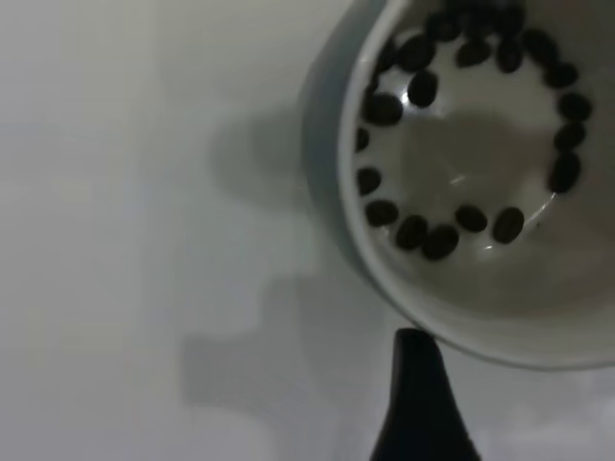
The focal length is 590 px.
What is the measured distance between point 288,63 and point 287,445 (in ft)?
0.425

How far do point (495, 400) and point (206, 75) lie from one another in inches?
5.64

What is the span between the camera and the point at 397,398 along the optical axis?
0.099m

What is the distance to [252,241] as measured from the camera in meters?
0.202

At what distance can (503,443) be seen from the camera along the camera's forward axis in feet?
0.647

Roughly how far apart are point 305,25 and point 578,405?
0.153 metres

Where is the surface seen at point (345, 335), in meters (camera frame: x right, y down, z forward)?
(0.011, 0.033, 0.197)

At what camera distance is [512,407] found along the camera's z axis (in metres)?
0.194

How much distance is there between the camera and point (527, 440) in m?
0.197

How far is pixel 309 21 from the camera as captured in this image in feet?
0.633

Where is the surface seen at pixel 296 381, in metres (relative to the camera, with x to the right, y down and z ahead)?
(-0.006, 0.049, 0.201)

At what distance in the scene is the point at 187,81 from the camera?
0.197 meters

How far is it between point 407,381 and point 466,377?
0.328ft

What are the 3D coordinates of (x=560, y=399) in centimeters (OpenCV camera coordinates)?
(8.0, 5.3, 19.4)

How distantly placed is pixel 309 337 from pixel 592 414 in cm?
9.6

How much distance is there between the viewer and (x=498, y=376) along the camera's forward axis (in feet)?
0.637

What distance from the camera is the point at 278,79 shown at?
196 mm

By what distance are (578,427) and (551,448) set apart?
0.037 ft
